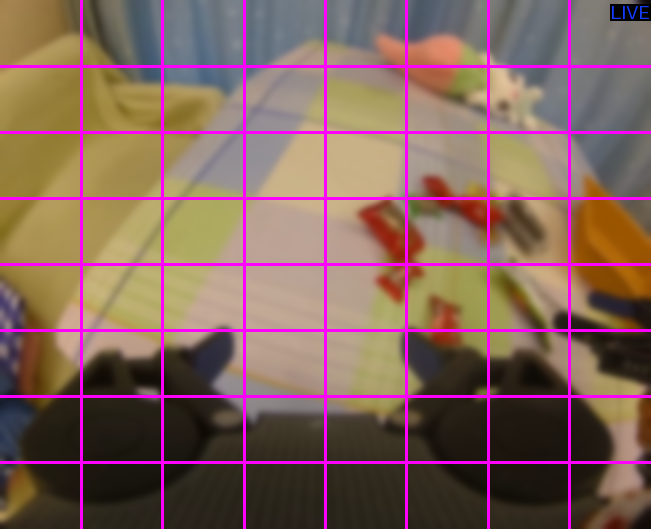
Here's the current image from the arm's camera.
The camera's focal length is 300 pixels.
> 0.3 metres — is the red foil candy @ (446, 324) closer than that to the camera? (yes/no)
yes
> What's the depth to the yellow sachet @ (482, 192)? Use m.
0.356
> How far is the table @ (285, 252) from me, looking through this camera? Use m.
0.285
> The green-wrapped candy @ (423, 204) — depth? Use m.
0.323
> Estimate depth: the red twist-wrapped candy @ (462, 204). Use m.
0.326
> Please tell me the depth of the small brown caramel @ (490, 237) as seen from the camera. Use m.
0.314
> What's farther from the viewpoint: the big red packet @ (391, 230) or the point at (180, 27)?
point at (180, 27)
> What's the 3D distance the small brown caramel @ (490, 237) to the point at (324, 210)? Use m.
0.196
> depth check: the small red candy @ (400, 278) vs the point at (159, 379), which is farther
small red candy @ (400, 278)
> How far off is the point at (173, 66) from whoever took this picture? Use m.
0.867
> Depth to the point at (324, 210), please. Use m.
0.320
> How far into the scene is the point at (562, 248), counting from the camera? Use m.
0.335
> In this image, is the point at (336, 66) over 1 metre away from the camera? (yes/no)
no
